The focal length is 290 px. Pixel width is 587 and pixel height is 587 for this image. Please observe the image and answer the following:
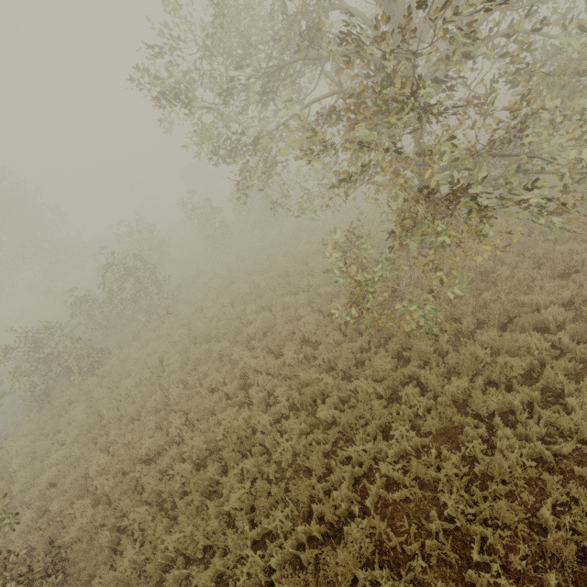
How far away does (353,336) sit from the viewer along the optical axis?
8.88 m

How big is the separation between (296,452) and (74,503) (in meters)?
5.84

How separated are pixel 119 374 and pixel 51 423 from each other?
8.47ft

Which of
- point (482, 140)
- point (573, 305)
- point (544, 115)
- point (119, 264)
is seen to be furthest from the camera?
point (482, 140)

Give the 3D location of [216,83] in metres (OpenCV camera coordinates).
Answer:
(-2.03, -5.59, 7.79)

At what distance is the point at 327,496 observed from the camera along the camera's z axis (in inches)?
226

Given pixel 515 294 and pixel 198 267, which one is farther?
pixel 198 267

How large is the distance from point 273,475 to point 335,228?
564 centimetres

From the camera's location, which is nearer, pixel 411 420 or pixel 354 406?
pixel 411 420

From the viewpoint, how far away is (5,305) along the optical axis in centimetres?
3441

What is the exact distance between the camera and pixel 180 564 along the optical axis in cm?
559

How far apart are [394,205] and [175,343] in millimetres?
12719

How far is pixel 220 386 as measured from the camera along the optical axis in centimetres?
935

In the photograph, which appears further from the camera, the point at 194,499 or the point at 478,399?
the point at 194,499

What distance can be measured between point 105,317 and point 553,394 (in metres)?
17.7

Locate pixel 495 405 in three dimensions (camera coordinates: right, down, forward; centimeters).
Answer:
(385, 214, 559)

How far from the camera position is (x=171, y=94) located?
5734mm

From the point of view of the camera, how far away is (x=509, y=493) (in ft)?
15.7

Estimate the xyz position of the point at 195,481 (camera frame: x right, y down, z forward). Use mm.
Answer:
(-2185, 4217, 6566)

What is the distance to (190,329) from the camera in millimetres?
13461

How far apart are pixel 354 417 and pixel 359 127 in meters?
5.52

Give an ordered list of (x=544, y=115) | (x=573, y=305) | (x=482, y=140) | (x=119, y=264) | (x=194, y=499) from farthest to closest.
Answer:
(x=482, y=140) > (x=119, y=264) > (x=573, y=305) > (x=194, y=499) > (x=544, y=115)
